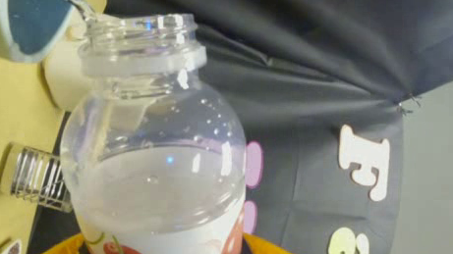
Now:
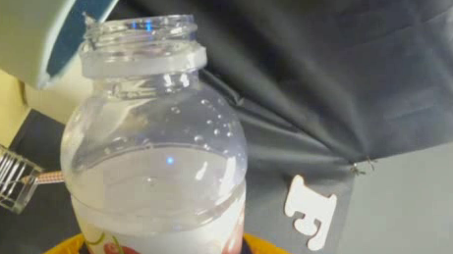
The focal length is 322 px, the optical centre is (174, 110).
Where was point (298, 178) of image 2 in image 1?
[345, 128]
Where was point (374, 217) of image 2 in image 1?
[430, 156]
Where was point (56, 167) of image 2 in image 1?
hidden
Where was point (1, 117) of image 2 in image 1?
[34, 123]
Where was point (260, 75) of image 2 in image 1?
[282, 31]
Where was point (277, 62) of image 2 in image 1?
[295, 15]
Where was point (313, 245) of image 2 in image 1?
[376, 195]
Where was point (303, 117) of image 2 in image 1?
[335, 65]
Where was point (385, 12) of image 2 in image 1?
out of view
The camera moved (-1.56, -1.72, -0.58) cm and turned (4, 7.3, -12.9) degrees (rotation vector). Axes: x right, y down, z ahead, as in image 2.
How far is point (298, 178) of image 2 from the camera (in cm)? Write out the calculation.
Match in image 1: (345, 128)
Lens distortion: too large to triangulate
Estimated depth ~ 120.7 cm
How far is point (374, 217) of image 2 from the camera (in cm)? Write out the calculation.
Match in image 1: (430, 156)
Lens distortion: too large to triangulate
Estimated depth ~ 141.1 cm
